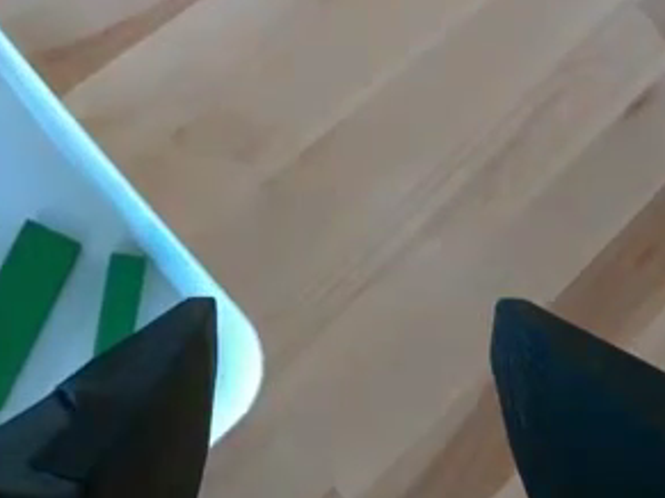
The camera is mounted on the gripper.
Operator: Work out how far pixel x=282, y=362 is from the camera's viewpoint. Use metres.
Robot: Looks like 0.335m.
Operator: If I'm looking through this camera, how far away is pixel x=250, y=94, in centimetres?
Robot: Estimated at 34.8cm.
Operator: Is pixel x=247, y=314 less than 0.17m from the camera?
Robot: no
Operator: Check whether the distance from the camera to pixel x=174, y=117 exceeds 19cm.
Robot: yes
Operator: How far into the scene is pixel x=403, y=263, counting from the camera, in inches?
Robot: Estimated at 14.0in.
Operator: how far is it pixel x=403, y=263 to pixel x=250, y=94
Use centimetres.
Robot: Just about 10.9cm.
